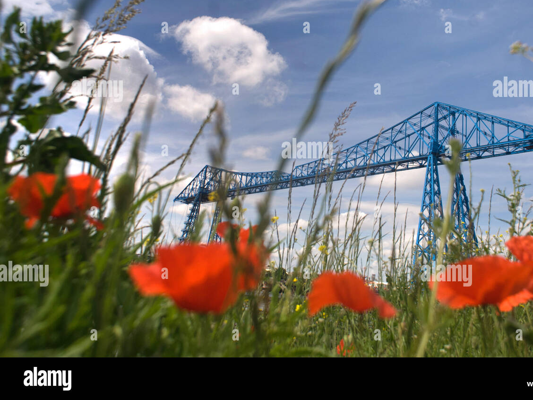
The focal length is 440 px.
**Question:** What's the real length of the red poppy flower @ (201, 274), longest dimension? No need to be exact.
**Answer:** 0.07 m

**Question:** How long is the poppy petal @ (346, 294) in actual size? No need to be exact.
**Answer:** 0.06 m

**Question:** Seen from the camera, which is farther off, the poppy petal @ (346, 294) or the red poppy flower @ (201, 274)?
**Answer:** The poppy petal

